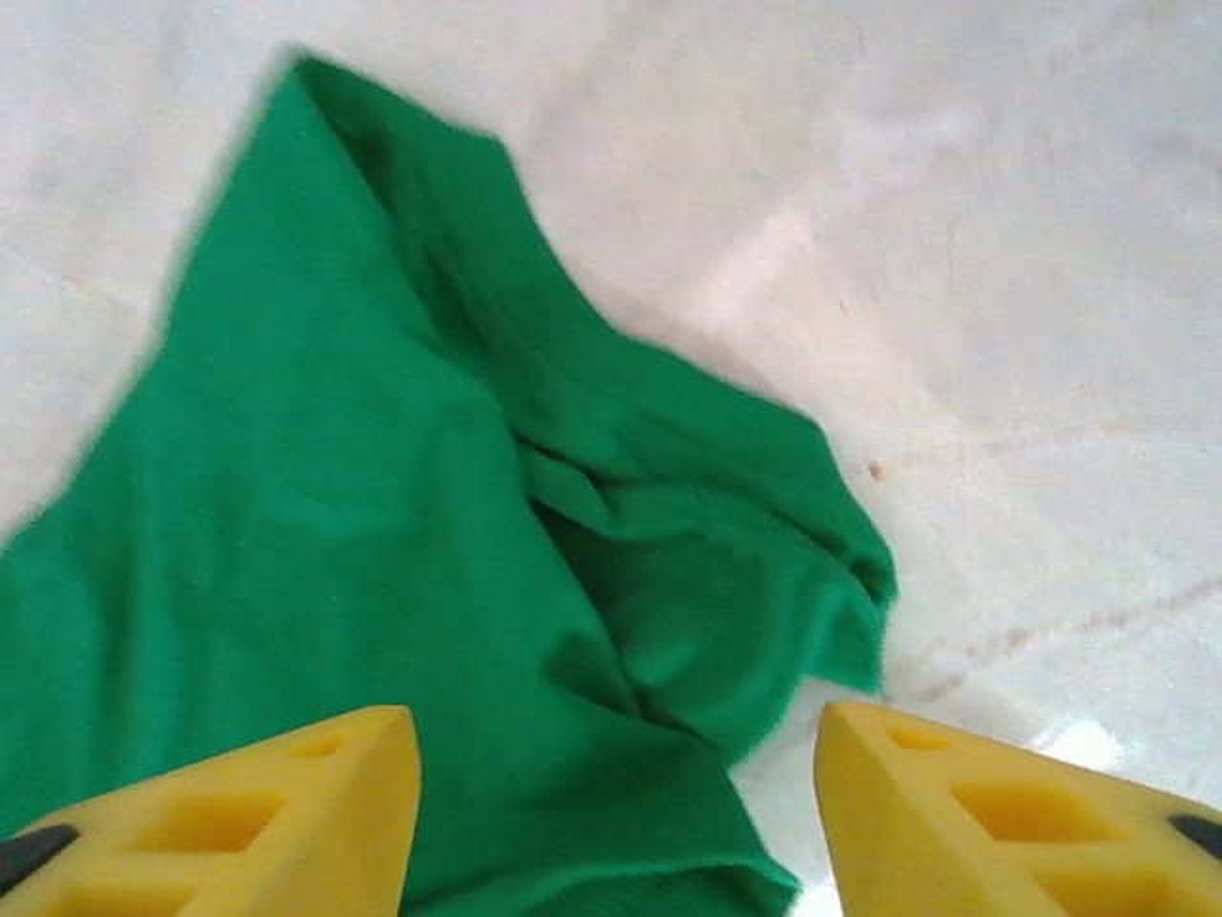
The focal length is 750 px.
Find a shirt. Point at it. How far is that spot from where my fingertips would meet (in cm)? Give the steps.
Where the fingertips would meet: at (614, 744), depth ≈ 9.3 cm
Shirt: at (382, 574), depth ≈ 18.6 cm
Ahead = object depth - fingertip depth = 18.6 - 9.3 = 9.3 cm
Right of the fingertips ≈ -5.6 cm
Down from the fingertips ≈ -0.7 cm
Straight-line distance = sqrt(ahead^2 + right^2 + down^2) = sqrt(9.3^2 + (-5.6)^2 + (-0.7)^2) = 10.9 cm
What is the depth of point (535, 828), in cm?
16.6
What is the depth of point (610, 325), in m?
0.193
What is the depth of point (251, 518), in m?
0.191
